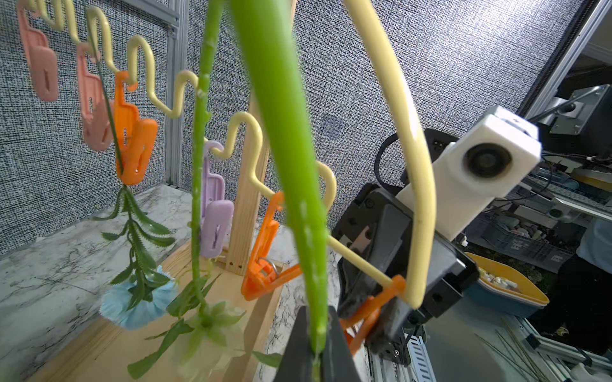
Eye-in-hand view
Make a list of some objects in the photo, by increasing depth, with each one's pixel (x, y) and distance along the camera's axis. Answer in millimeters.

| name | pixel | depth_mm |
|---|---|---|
| blue artificial flower | [115, 301] | 224 |
| wooden stand | [247, 200] | 427 |
| yellow plastic basin | [529, 291] | 714 |

